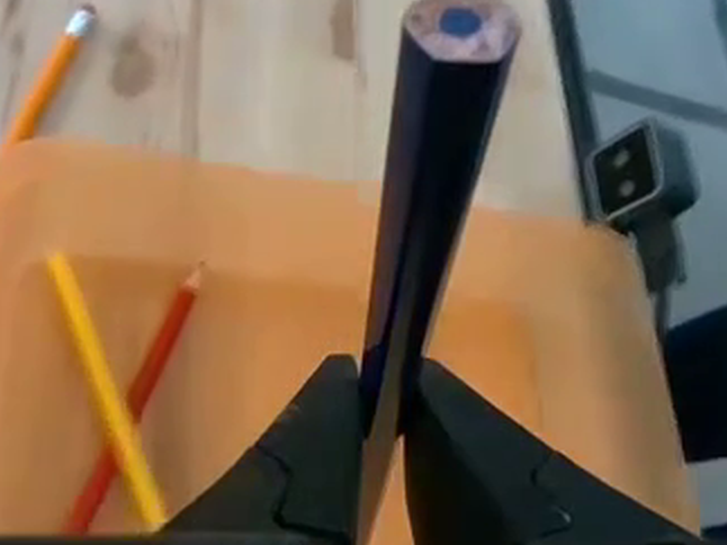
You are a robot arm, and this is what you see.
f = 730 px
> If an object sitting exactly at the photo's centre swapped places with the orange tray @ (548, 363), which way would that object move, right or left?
right
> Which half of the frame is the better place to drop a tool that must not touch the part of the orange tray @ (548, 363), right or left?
left
